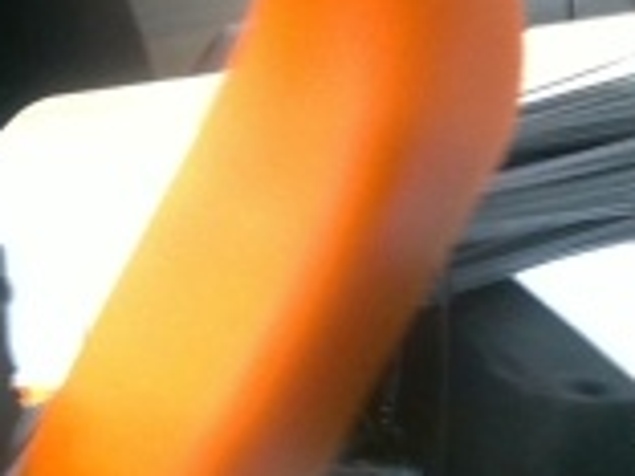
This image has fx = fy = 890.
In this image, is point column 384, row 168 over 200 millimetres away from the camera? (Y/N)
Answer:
N
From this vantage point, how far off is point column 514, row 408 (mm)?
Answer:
Approximately 81 millimetres
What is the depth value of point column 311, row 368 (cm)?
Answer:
Approximately 8.0 centimetres
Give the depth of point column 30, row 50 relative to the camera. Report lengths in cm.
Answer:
Approximately 130.3 centimetres
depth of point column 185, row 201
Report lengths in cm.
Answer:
Approximately 8.4 centimetres
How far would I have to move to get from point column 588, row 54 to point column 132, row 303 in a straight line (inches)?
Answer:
Approximately 15.8 inches
